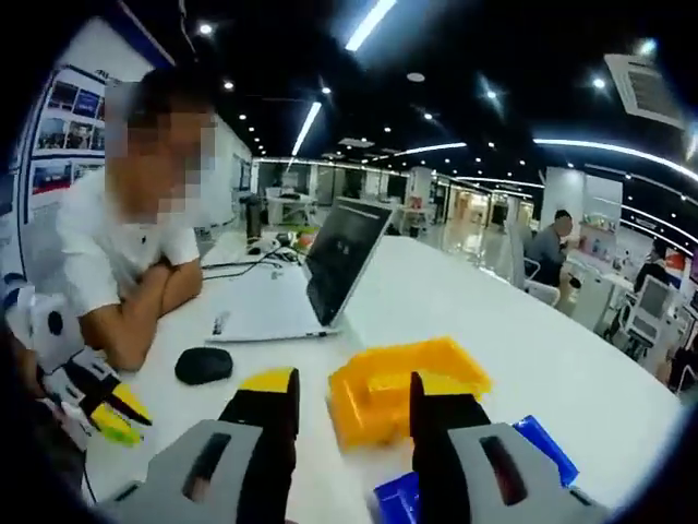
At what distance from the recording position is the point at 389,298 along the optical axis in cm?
60.7

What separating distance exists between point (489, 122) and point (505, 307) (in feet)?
11.93

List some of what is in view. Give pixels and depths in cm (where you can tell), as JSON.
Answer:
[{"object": "blue bin", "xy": [541, 445]}, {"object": "person", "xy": [120, 250]}, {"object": "yellow bin", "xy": [375, 394], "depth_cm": 21.6}, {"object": "laptop", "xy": [333, 273], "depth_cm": 48.4}]

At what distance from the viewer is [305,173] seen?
16.658ft

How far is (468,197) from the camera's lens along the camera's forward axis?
4679 millimetres

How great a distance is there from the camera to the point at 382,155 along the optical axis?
15.987 feet

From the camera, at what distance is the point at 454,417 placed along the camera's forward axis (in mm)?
64

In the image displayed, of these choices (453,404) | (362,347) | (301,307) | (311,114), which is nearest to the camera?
(453,404)

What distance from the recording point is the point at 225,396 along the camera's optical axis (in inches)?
9.60

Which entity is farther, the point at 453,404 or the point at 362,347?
the point at 362,347

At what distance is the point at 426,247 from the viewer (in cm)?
129.9

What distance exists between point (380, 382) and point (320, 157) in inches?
216.67

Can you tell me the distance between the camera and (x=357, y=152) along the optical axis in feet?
16.01

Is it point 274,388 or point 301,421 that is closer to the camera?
point 274,388

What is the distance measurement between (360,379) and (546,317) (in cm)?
67.9

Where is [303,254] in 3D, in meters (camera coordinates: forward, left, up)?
(0.846, 0.187, 0.035)

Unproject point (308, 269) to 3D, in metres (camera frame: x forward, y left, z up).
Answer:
(0.653, 0.131, -0.014)

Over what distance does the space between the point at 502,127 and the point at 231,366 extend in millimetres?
4262
